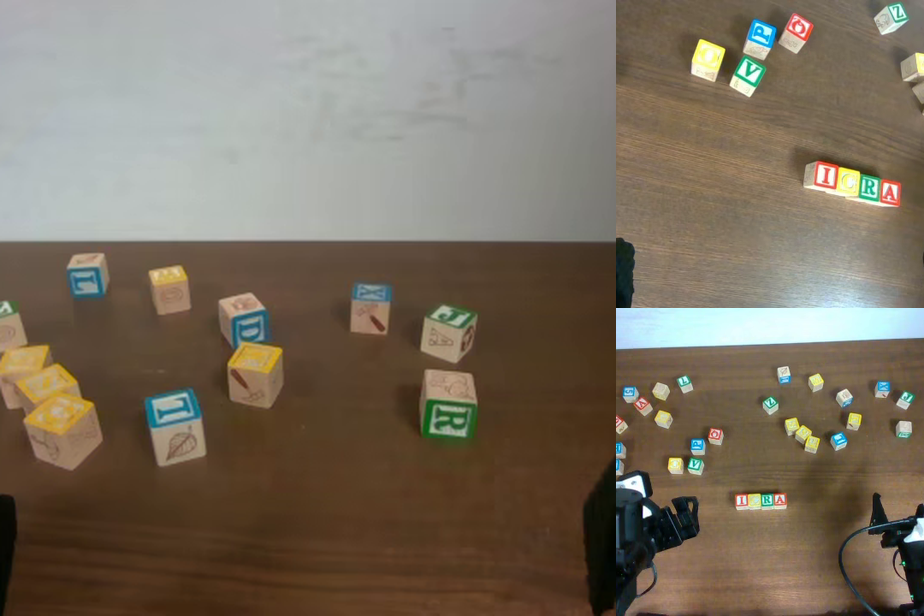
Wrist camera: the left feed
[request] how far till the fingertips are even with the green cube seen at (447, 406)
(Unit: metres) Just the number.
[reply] 0.211
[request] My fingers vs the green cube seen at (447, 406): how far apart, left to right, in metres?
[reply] right by 0.106
